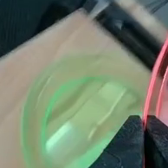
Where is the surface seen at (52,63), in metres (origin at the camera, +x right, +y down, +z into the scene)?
(-0.024, -0.016, 0.220)

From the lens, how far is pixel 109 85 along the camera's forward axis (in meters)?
0.236

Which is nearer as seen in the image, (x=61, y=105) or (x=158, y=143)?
(x=158, y=143)

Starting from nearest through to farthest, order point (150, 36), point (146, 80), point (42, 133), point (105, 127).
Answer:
1. point (42, 133)
2. point (105, 127)
3. point (146, 80)
4. point (150, 36)

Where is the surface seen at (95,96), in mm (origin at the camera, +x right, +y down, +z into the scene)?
(10, 10, 222)

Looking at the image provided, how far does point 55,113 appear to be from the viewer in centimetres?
19.5

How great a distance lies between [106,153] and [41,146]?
0.362ft

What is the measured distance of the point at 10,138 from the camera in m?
0.171

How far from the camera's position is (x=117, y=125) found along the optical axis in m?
0.215

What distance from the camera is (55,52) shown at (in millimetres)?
229

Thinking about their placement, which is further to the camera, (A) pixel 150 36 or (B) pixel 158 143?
(A) pixel 150 36

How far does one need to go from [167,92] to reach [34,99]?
96 mm

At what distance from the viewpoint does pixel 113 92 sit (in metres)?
0.233

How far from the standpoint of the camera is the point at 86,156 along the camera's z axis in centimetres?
18.8

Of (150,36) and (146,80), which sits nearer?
(146,80)

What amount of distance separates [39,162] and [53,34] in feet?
0.371

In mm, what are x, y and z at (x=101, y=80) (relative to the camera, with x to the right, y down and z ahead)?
(15, -3, 234)

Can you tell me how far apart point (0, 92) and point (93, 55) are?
0.300 feet

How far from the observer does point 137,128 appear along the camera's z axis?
90 millimetres

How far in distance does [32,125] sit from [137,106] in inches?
3.72

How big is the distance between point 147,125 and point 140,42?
1.522ft

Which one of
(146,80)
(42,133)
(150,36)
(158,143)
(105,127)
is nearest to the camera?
(158,143)

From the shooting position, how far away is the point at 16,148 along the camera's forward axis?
17.0 cm
